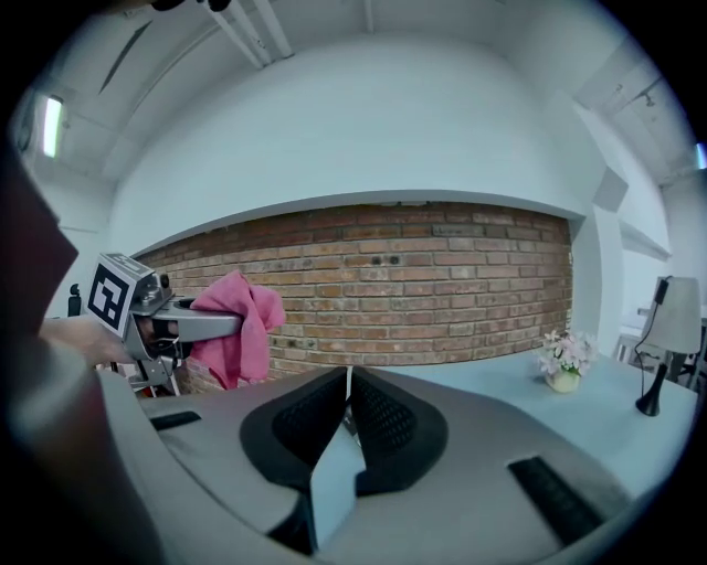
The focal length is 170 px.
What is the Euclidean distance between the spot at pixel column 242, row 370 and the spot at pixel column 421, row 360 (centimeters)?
65.8 cm.
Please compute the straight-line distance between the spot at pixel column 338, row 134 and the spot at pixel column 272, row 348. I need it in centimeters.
96.2 cm.
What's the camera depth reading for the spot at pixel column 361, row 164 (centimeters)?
51.0 cm.
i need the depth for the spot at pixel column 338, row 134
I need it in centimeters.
51.7 cm.
